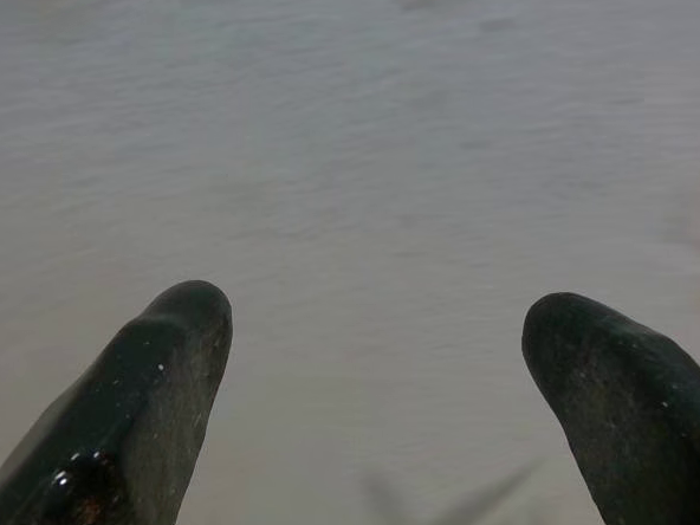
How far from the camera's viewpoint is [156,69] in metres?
0.125

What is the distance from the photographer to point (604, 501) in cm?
7.6

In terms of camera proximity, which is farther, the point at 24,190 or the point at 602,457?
the point at 24,190

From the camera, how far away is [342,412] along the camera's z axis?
0.667ft

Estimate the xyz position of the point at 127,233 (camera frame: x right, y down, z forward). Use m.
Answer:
(-0.068, -0.009, 0.147)

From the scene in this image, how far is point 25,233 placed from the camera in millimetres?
141

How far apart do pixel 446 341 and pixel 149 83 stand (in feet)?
0.453

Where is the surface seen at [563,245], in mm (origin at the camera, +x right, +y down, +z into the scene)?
(79, -6, 178)

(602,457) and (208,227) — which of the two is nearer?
(602,457)

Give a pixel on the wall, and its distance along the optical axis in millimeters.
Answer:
[342, 140], 144 millimeters

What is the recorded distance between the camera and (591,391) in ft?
0.262

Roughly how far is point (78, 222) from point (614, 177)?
0.173 m

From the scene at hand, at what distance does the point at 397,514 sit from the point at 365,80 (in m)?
0.224

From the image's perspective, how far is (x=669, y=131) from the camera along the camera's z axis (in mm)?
159

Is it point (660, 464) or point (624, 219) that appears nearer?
point (660, 464)

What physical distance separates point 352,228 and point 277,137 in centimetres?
3.9

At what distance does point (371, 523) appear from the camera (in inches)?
10.14

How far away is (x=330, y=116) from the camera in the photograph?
140 mm
